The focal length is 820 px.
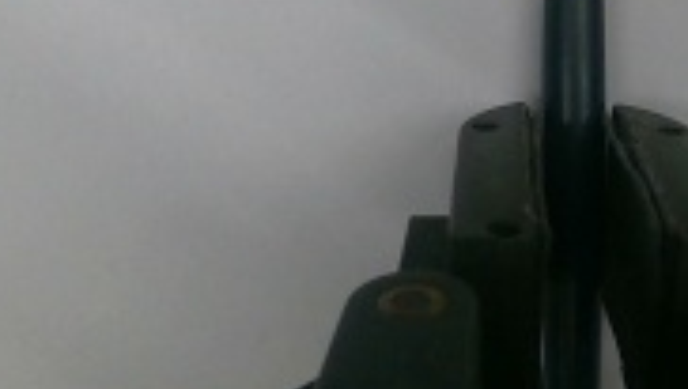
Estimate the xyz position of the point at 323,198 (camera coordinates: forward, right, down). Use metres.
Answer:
(0.113, -0.002, 0.000)

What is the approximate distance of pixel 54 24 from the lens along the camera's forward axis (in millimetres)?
116

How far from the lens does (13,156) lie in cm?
11.9

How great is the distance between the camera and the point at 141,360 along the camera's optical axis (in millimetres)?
121

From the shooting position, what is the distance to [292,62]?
4.37 inches

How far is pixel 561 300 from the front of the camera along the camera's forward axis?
90 millimetres

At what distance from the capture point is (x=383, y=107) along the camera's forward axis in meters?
0.110

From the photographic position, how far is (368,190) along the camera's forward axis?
0.367 ft

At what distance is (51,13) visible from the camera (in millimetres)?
116

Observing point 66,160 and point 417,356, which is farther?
point 66,160

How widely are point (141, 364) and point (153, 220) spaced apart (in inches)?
0.79

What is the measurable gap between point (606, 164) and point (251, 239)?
1.98 inches

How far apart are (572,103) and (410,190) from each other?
0.028 metres

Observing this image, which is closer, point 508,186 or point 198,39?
point 508,186

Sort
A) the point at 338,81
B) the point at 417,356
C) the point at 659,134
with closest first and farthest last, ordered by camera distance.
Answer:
the point at 417,356 < the point at 659,134 < the point at 338,81

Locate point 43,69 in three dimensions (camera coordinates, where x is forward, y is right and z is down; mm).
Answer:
(117, -39, -17)

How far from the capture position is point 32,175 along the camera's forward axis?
0.119 metres

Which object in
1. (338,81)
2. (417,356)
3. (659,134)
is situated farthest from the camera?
(338,81)

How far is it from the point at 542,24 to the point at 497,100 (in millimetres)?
12

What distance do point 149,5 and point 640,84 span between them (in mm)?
65

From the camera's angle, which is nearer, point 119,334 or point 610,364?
point 610,364

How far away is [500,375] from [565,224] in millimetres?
25

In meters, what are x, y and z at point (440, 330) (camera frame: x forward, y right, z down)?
(0.063, 0.007, 0.010)
